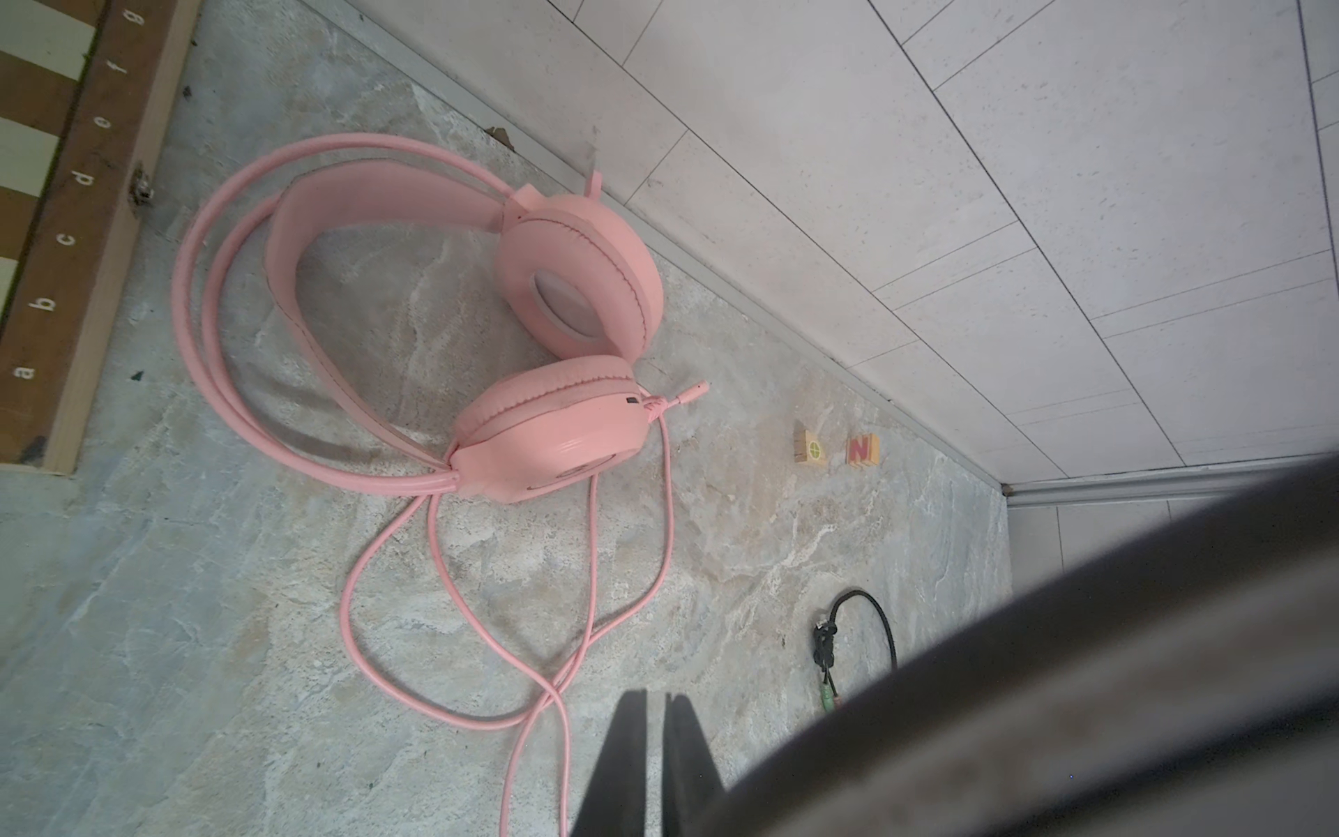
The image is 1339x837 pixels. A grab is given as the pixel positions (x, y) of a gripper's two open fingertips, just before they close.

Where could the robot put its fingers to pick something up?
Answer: [[849, 426], [858, 476]]

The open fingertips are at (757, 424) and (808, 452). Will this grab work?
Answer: No

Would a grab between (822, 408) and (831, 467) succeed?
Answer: No

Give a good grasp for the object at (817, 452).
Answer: [[800, 419], [812, 477]]

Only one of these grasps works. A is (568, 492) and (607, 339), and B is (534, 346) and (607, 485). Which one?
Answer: B

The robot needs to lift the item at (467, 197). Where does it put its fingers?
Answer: [[499, 361], [599, 478]]

